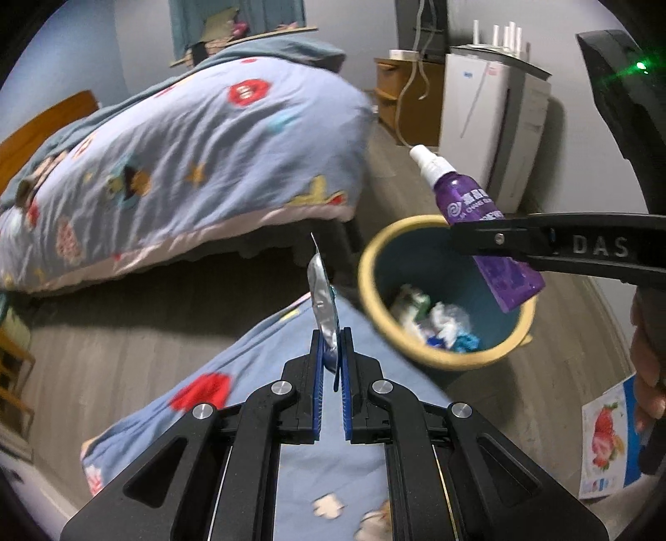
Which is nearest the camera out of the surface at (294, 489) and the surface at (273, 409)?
That's the surface at (273, 409).

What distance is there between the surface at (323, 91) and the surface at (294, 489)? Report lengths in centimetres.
They're about 52.2 centimeters apart.

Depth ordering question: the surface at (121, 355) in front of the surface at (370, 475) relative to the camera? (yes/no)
no

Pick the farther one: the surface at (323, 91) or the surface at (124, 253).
Farther: the surface at (124, 253)

